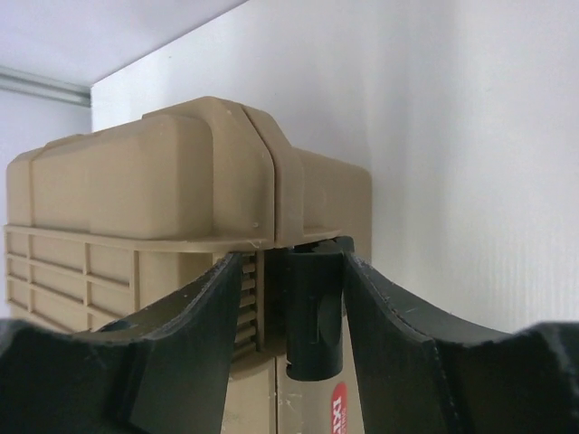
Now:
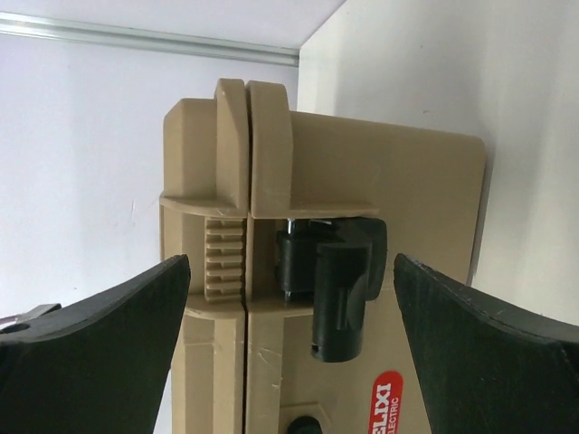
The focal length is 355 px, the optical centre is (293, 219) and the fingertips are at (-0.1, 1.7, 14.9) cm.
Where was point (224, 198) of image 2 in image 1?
[236, 231]
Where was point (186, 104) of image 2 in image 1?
[178, 122]
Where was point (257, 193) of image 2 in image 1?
[283, 220]
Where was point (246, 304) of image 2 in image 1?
[262, 351]
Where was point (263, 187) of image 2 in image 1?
[287, 213]
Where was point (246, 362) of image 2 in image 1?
[277, 418]
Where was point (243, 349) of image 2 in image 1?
[275, 403]
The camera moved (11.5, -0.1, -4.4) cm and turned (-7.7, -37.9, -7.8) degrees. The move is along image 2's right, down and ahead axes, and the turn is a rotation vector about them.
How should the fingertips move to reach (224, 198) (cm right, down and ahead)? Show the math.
Match in image 1: (236, 231)
Lens distortion: small
With the camera's turn undone = (236, 231) rotated by (7.7, 37.9, 7.8) degrees = (490, 189)
Parallax in x = 490 - 224 = 266 px
Pixels from centre = 490 - 293 = 197 px
Depth = (focal length · move right - pixels from centre · move ahead) / parallax = (355 · 11.5 - 197 · (-4.4)) / 266 = (4082.5 - (-866.8)) / 266 = 4949.3 / 266 = 18.6 cm
Right of the camera = (x - centre x) · depth / focal length = (224 - 293) · 18.6 / 355 = -3.6 cm
Down from the camera = (y - centre y) · depth / focal length = (198 - 219) · 18.6 / 355 = -1.1 cm
From the fingertips = (right, down, depth) - fingertips = (-3.6, -1.1, 18.6) - (-0.1, 1.7, 14.9) = (-3.5, -2.8, 3.7) cm
Would closing now pinch that exact spot? no
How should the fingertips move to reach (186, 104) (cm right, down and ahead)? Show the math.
Match in image 1: (178, 122)
Lens distortion: small
With the camera's turn undone = (178, 122) rotated by (7.7, 37.9, 7.8) degrees = (441, 65)
Parallax in x = 441 - 186 = 255 px
Pixels from centre = 441 - 293 = 148 px
Depth = (focal length · move right - pixels from centre · move ahead) / parallax = (355 · 11.5 - 148 · (-4.4)) / 255 = (4082.5 - (-651.2)) / 255 = 4733.7 / 255 = 18.6 cm
Right of the camera = (x - centre x) · depth / focal length = (186 - 293) · 18.6 / 355 = -5.6 cm
Down from the camera = (y - centre y) · depth / focal length = (104 - 219) · 18.6 / 355 = -6.0 cm
From the fingertips = (right, down, depth) - fingertips = (-5.6, -6.0, 18.6) - (-0.1, 1.7, 14.9) = (-5.5, -7.7, 3.7) cm
Would closing now pinch that exact spot? no
